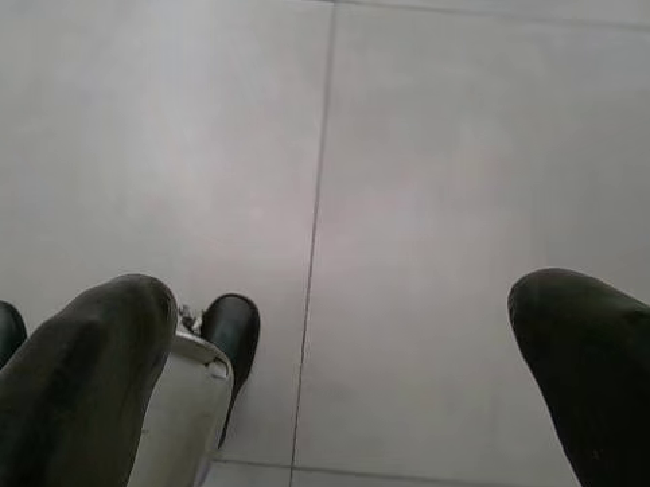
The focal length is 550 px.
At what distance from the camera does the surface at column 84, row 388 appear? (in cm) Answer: 6.5 cm
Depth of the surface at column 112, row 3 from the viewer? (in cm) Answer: 65.8 cm
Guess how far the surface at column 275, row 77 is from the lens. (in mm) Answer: 656 mm
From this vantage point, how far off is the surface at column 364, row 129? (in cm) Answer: 65.4 cm
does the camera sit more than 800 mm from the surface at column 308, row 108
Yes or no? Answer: no
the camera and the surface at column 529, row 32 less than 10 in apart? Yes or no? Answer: no
